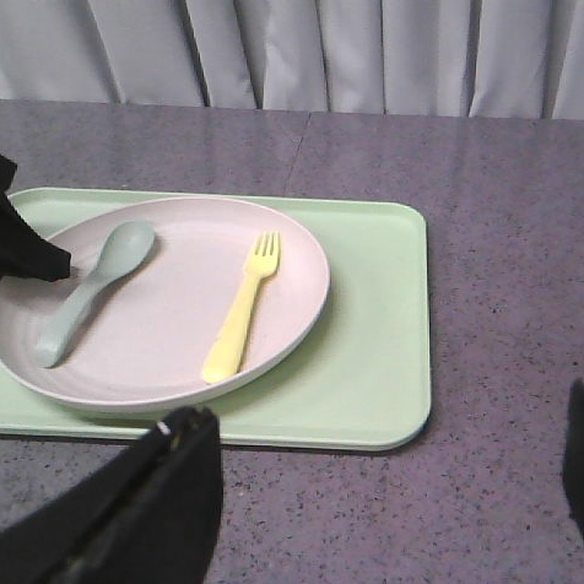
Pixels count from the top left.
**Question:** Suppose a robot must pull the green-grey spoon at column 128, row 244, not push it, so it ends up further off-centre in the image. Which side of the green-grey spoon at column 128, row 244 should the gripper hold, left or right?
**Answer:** Left

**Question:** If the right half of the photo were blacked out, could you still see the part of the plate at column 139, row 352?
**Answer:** Yes

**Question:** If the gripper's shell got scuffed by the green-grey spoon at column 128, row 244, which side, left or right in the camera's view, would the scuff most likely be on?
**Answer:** Left

